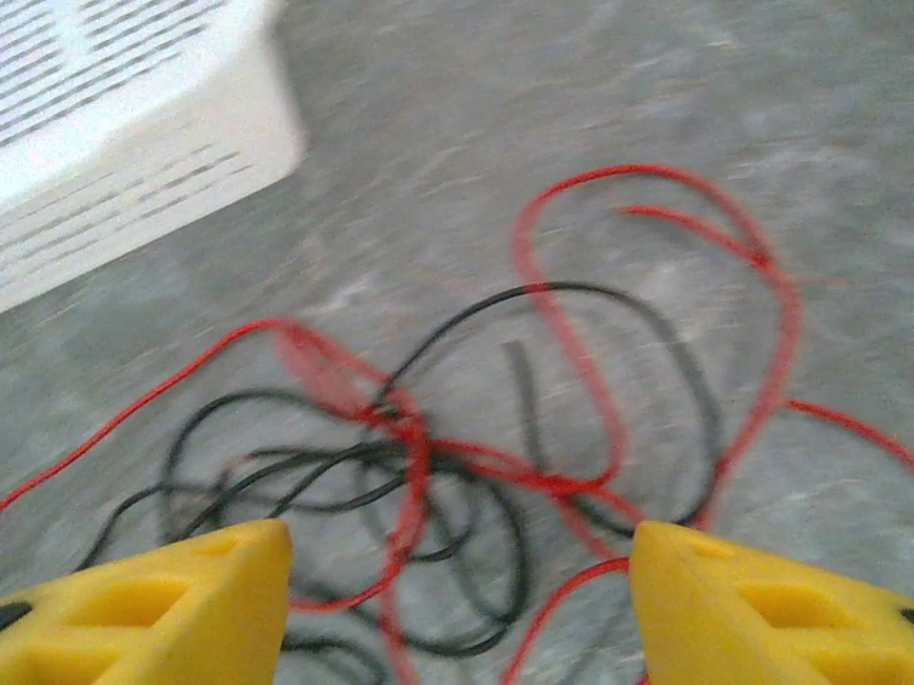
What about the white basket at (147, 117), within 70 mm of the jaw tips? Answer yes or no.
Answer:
no
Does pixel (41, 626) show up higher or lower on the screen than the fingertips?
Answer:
lower
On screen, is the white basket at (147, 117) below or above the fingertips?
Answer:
above
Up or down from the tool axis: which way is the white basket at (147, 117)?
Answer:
up
